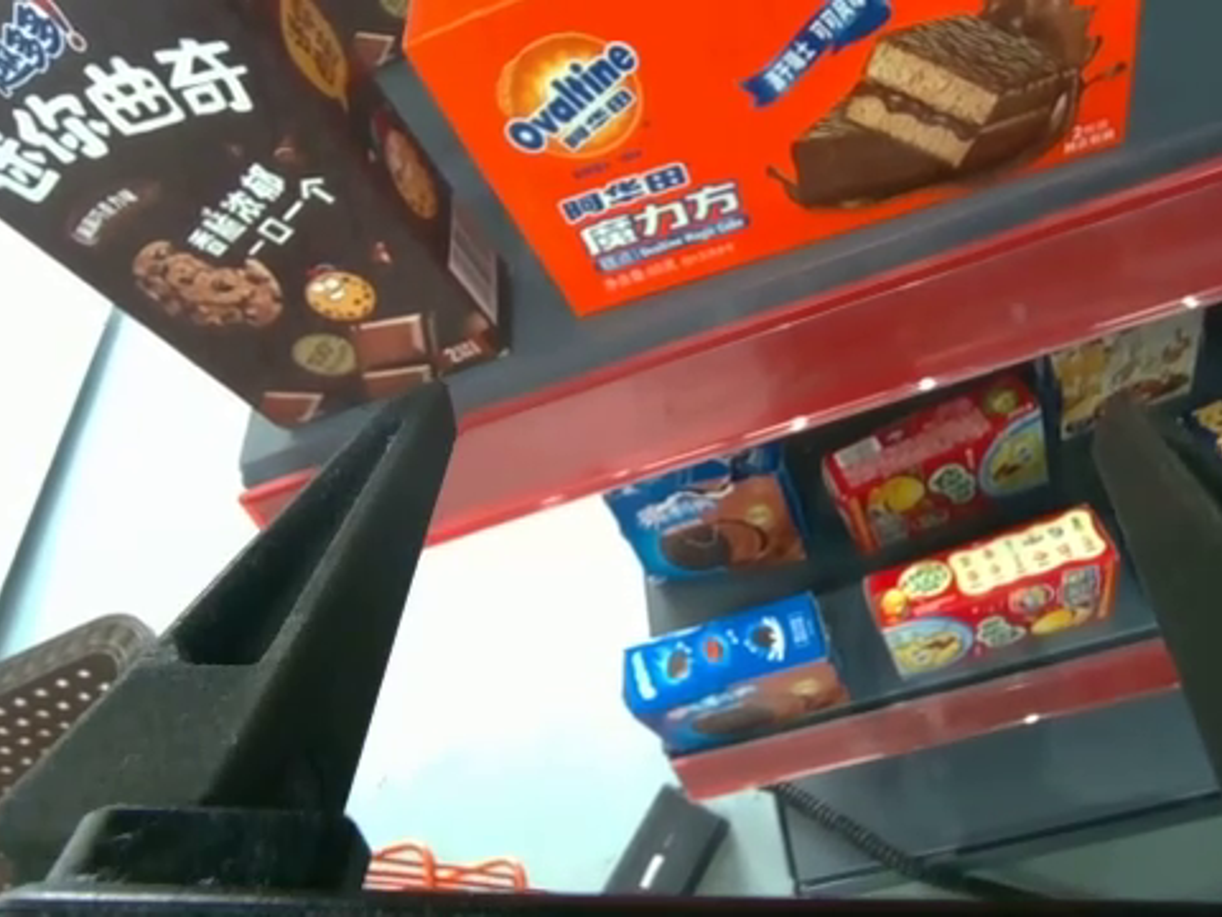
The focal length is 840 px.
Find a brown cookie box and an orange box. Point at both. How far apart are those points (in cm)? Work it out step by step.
Brown cookie box: pixel (199, 205), depth ≈ 19.0 cm
Orange box: pixel (785, 128), depth ≈ 20.3 cm
Gap in the image plane ≈ 13.7 cm
Depth gap = 20.3 - 19.0 = 1.3 cm
Straight-line distance = sqrt(gap in the image plane^2 + depth gap^2) = sqrt(13.7^2 + 1.3^2) = 13.8 cm
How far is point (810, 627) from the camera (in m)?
0.490
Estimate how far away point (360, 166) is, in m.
0.188
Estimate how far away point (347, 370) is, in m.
0.237
